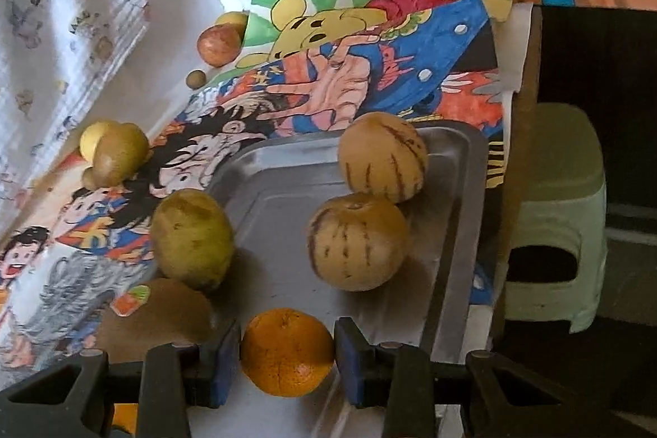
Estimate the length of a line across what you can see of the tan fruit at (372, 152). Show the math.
Physical size ~ 4.9 cm
Edges: (339, 143), (426, 167)
Size in pixels = sqrt((426 - 339)**2 + (167 - 143)**2) = 90 px
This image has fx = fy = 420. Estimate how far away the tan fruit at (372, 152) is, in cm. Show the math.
Distance from the camera = focal length * physical size / size in pixels = 420 * 4.9 / 90 = 22.9 cm
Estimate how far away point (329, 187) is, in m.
0.277
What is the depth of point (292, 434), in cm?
16.6
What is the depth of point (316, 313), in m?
0.208
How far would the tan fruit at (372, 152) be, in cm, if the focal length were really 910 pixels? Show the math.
Distance from the camera = focal length * physical size / size in pixels = 910 * 4.9 / 90 = 49.5 cm
